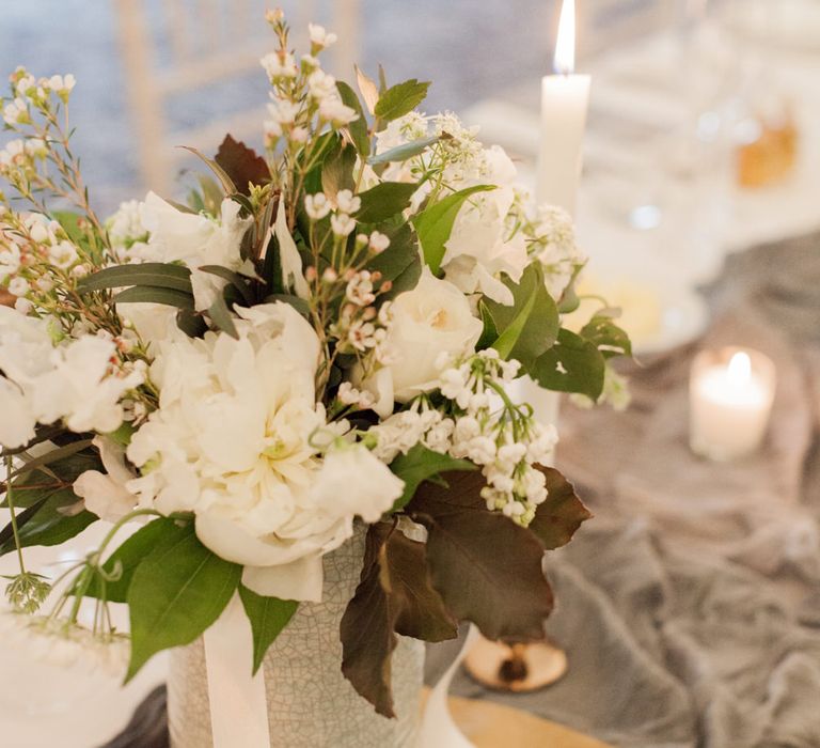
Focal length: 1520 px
Not the length, the width: how wide is the white flower cluster seen at <478, 432>?
A: 11.7 cm
B: 6.3 cm
B

What's the z-distance of the white flower cluster seen at <478, 432> from the camera?
A: 61.9 cm
B: 7.3 cm
C: 14.9 cm
D: 30.4 cm
A

What size is the white peony seen at <253, 452> along its longest edge?
A: 11.5 cm
B: 8.1 cm
A

What's the overall length of the brown leaf seen at <369, 633>?
A: 11.0 cm
B: 5.4 cm
C: 7.7 cm
C

